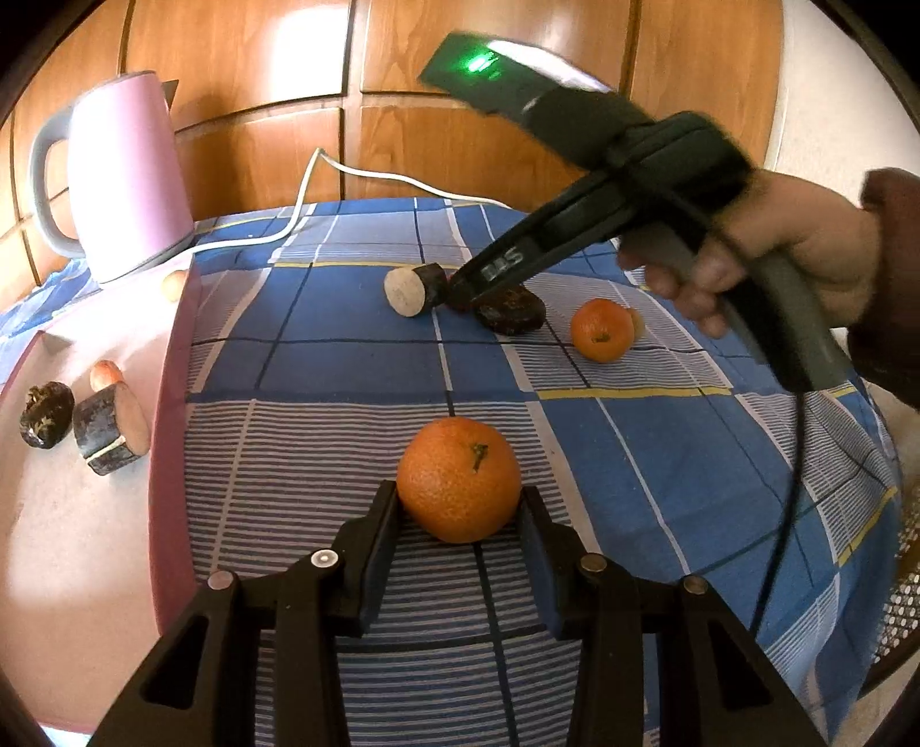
The width across the large mandarin at (458,480) works out to 0.04 m.
Looking at the smaller mandarin at (601,328) and the pink tray at (167,414), the one further back is the smaller mandarin.
Between the large mandarin at (458,480) and the blue plaid tablecloth at (357,357), the lens is nearest to the large mandarin.
